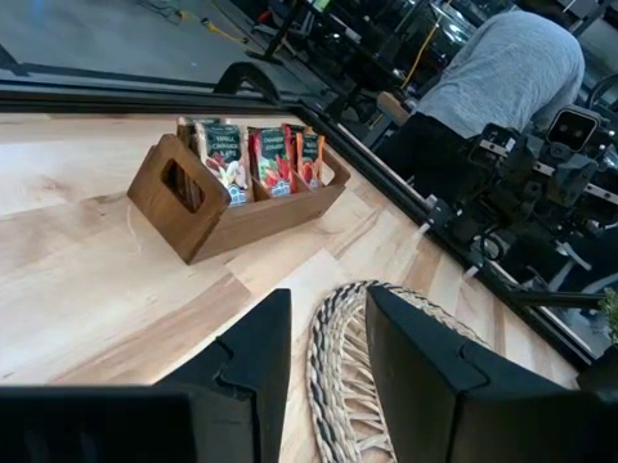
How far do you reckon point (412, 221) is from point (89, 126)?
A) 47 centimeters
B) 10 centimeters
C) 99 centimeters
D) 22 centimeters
A
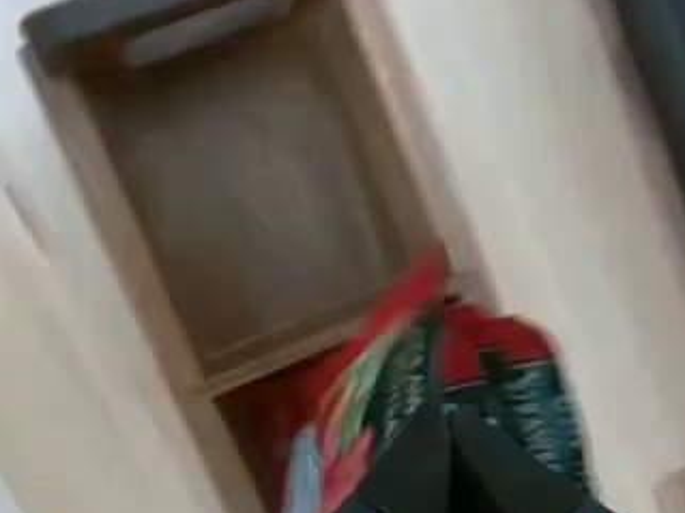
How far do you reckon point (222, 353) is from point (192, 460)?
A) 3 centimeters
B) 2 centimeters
A
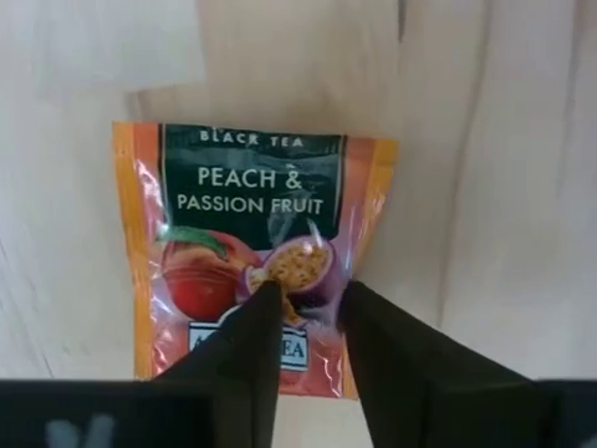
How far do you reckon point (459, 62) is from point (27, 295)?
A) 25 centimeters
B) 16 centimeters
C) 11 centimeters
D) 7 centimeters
C
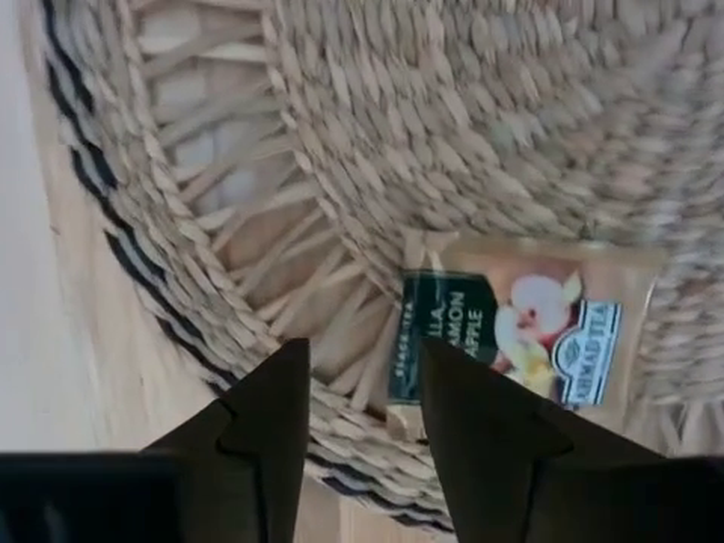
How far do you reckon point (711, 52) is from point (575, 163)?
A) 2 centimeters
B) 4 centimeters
B
